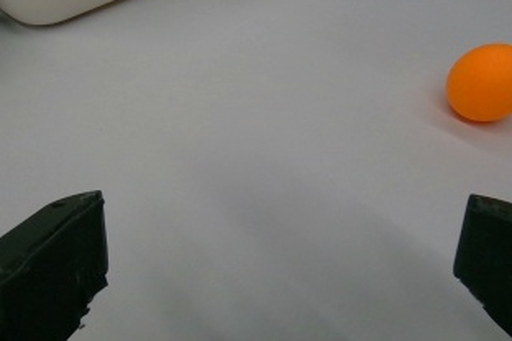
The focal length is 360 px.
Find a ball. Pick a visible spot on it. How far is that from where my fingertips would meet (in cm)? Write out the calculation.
Where the fingertips would meet: at (272, 196), depth: about 11.2 cm
Ball: at (493, 81), depth: about 17.8 cm
Ahead = object depth - fingertip depth = 17.8 - 11.2 = 6.6 cm
Right of the fingertips: about 11.6 cm
Down from the fingertips: about -5.4 cm
Total distance = sqrt(ahead^2 + right^2 + down^2) = sqrt(6.6^2 + 11.6^2 + (-5.4)^2) = 14.4 cm
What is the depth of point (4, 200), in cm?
17.9
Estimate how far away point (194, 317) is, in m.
0.137
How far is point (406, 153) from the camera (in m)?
0.184
